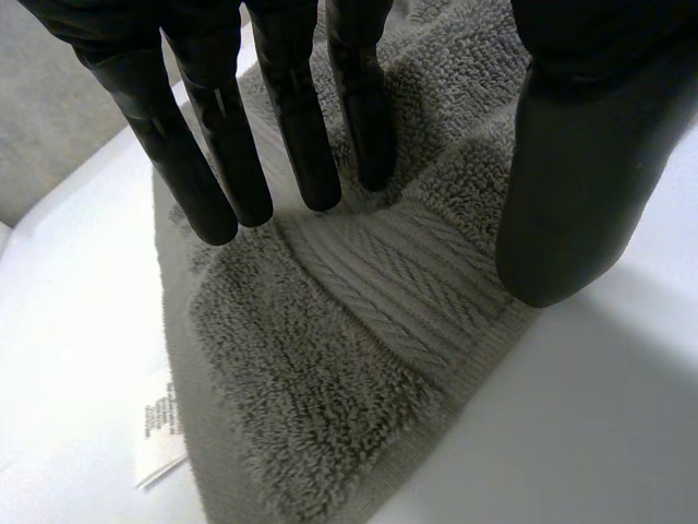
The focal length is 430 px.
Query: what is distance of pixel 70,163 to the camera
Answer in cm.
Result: 61.7 cm.
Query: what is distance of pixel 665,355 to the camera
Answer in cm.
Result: 11.9 cm.
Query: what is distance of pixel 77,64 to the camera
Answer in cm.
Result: 57.2 cm.
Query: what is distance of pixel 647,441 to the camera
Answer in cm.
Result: 11.2 cm.
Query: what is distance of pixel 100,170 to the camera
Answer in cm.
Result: 51.2 cm.
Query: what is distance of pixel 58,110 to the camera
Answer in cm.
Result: 58.4 cm.
